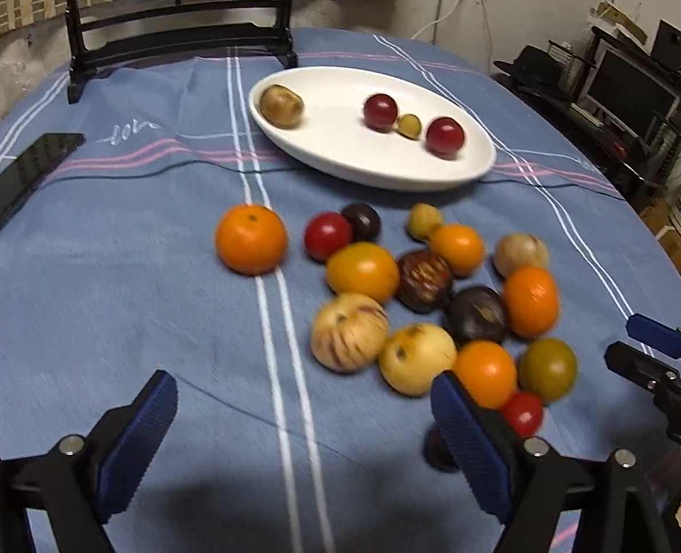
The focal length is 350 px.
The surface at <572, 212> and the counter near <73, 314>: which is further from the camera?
I think the surface at <572, 212>.
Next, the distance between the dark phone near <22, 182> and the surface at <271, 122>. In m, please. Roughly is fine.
My estimate is 0.26 m.
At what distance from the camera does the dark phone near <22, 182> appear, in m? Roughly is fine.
The depth is 0.22 m.
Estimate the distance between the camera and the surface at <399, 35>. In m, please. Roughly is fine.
Estimated at 1.06 m.
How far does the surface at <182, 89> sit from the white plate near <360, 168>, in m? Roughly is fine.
0.29 m or so.
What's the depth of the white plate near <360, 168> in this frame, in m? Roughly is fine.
I'd estimate 0.25 m.
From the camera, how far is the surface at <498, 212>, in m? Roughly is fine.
I'd say 0.30 m.
